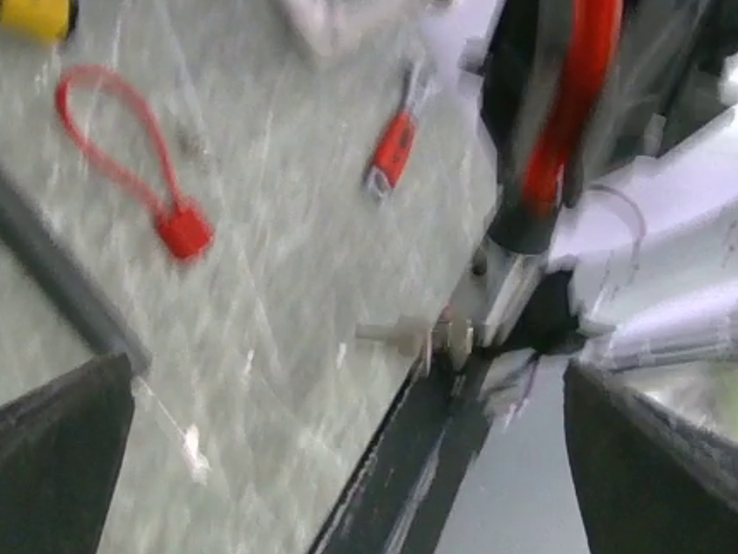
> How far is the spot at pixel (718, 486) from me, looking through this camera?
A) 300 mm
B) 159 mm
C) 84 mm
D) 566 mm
C
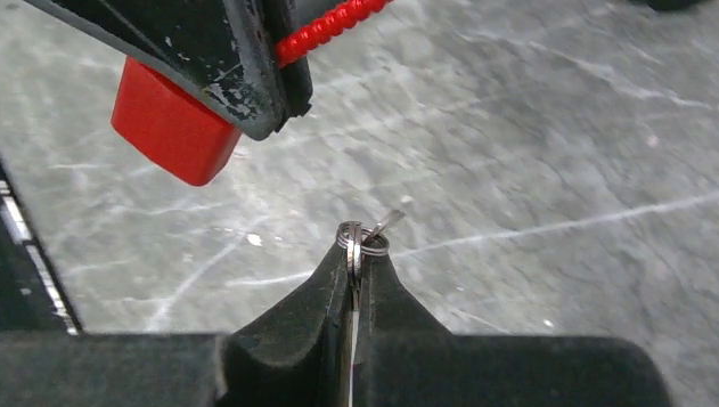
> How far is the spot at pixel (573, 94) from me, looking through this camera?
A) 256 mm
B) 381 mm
A
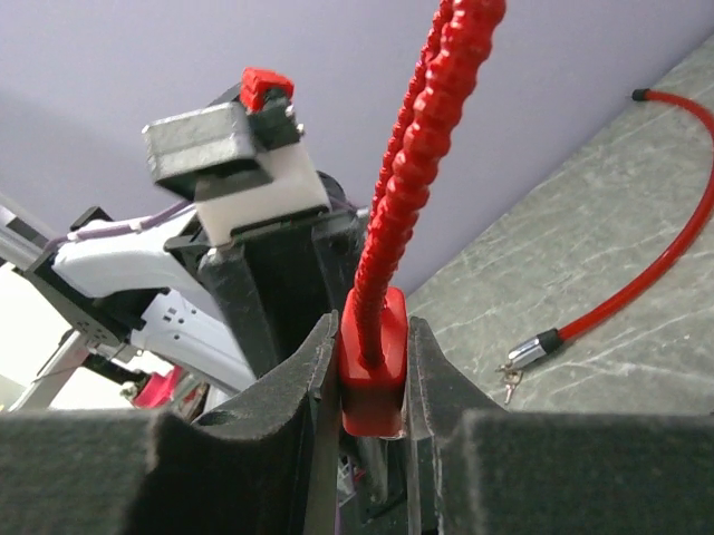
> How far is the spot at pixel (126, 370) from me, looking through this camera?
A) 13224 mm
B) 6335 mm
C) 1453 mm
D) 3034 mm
C
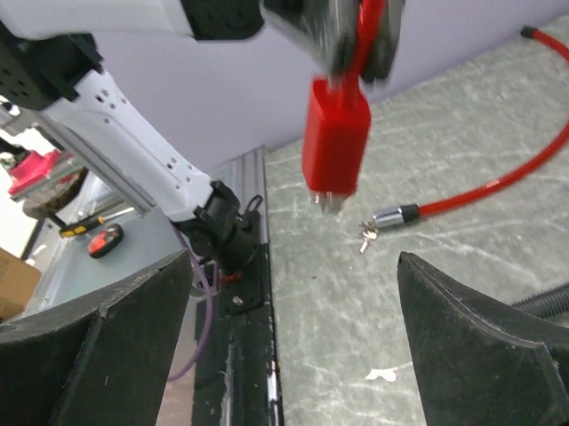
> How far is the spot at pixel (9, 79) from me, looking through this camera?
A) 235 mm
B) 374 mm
B
